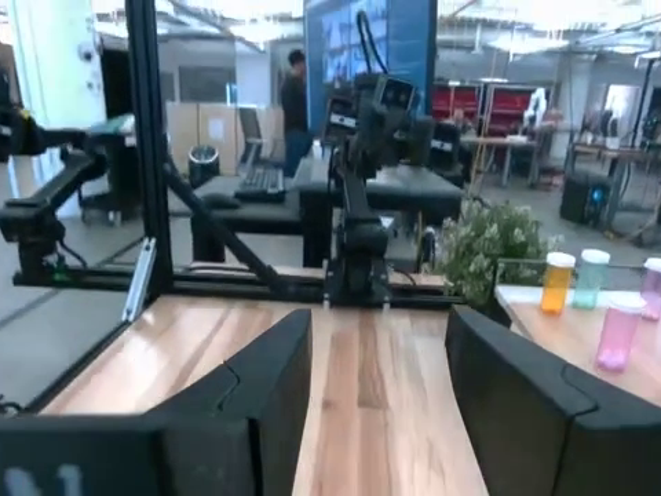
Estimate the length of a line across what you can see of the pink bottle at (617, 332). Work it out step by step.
Real size ≈ 6.5 cm
Opposite edges: (606, 368), (630, 293)
Size in pixels = √((630 - 606)² + (368 - 293)²) = 79 px
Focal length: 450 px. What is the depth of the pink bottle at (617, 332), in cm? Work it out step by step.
Distance from the camera = focal length × real size / size in pixels = 450 × 6.5 / 79 = 37.0 cm
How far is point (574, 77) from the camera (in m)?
4.927
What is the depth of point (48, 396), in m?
0.525
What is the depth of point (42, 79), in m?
3.552
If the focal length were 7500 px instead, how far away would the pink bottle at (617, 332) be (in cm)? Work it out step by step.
Distance from the camera = focal length × real size / size in pixels = 7500 × 6.5 / 79 = 617.1 cm
